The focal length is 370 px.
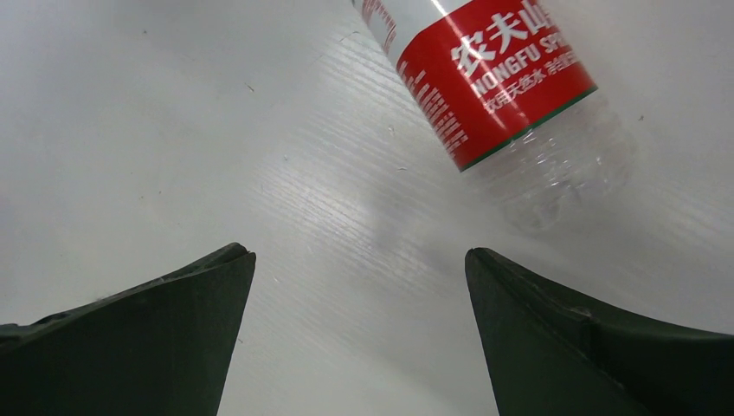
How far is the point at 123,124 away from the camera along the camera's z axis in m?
0.268

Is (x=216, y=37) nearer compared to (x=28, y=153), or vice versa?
(x=216, y=37)

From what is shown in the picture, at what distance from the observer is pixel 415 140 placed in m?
0.210

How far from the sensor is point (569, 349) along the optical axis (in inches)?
2.97

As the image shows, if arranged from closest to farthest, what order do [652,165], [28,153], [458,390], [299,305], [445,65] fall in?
[445,65]
[652,165]
[458,390]
[299,305]
[28,153]

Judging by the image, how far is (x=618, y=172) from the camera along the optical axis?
0.599ft

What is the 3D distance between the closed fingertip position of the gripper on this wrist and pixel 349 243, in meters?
0.080

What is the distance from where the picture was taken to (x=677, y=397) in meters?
0.054

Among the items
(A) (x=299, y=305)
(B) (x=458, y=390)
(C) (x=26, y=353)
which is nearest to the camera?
(C) (x=26, y=353)

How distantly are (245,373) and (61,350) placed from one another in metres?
0.233

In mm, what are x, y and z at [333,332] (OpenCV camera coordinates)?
(-20, 81, 240)

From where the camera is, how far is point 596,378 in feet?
0.219

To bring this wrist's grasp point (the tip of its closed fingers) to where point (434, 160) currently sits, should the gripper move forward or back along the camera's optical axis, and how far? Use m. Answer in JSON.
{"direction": "forward", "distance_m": 0.058}

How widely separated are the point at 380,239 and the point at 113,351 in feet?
0.540

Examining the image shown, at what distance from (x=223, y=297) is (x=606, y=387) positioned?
4.10 inches

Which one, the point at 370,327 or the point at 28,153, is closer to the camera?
the point at 370,327

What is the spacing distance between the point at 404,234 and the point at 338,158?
60 millimetres

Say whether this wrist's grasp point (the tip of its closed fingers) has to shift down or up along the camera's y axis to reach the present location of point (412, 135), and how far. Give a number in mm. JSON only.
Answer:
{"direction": "up", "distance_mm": 58}

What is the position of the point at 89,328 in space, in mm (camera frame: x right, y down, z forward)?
(-49, 22, 66)

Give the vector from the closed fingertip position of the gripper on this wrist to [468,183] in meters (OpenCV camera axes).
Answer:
(0.060, -0.031, 0.055)

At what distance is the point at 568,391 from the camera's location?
7.6 centimetres

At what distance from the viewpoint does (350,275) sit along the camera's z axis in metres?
0.231

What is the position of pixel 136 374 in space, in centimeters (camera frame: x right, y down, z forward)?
(-4.6, 3.4, 7.5)

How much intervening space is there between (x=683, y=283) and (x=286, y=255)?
216mm

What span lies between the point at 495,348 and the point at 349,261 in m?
0.125

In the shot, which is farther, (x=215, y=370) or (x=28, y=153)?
(x=28, y=153)

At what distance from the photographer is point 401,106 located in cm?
21.0
